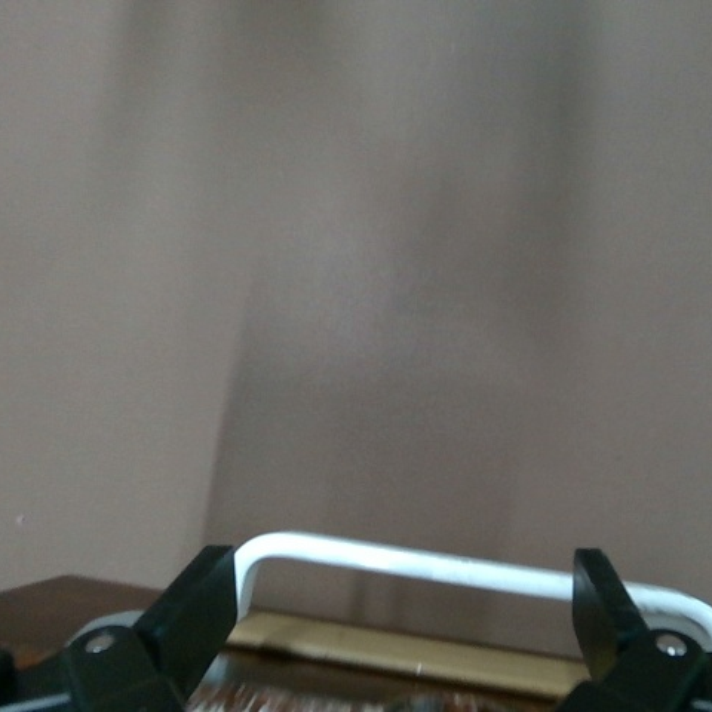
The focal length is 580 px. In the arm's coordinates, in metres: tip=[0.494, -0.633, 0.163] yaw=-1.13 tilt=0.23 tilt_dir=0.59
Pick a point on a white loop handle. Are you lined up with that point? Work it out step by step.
White loop handle: pixel (451, 570)
Going straight down, the gripper lands at: (434, 513)
Gap right in the picture ≈ 0.011 m
Gap up in the picture ≈ -0.015 m
Picture right, in the arm's axes = (cos(yaw), sin(yaw)) = (cos(-1.13), sin(-1.13)) = (0.427, -0.904)
Picture up, in the arm's axes = (-sin(yaw), cos(yaw)) = (0.904, 0.427)
Move = gap right × picture right + gap up × picture up = 0.011 × (0.427, -0.904) + (-0.015) × (0.904, 0.427) = (-0.009, -0.016) m
Goal = tip + move = (0.494, -0.633) + (-0.009, -0.016) = (0.485, -0.649) m
Distance to move = √((-0.009)² + (-0.016)²) = 0.018 m
Lined up (within 0.02 m)? 0.018 < 0.02, so yes
